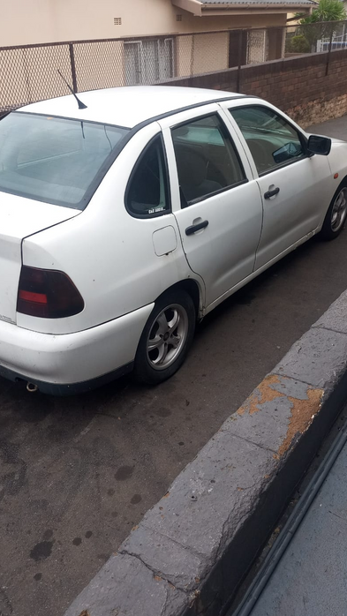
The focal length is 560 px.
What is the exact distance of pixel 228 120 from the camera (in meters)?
3.99

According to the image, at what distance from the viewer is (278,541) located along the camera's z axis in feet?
7.88

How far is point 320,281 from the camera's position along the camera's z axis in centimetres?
502

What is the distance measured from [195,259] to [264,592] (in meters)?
1.94

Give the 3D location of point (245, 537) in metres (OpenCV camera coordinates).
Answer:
(0.27, 0.87, 2.15)

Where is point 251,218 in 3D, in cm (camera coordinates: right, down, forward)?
(56, -65, 408)

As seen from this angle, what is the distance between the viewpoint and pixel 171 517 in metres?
2.11

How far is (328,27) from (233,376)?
1244 centimetres

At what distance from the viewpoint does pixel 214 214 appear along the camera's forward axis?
3672 millimetres

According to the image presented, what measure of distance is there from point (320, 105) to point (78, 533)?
39.7 feet

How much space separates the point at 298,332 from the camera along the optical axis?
164 inches

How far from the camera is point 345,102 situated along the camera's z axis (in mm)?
13700

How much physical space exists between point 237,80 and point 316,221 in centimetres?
554

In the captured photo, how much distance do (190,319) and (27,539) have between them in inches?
66.3

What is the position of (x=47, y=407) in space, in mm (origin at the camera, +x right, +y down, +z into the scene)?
(-756, 594, 3368)

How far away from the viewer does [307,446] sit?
265 centimetres

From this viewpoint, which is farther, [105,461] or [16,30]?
[16,30]

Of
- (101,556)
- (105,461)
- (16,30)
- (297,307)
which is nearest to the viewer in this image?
(101,556)

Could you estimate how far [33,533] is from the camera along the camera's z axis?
8.28ft

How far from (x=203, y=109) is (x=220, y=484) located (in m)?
2.57

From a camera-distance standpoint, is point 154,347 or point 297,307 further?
point 297,307

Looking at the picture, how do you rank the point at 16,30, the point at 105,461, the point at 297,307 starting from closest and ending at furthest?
the point at 105,461 → the point at 297,307 → the point at 16,30

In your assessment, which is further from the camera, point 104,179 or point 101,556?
point 104,179
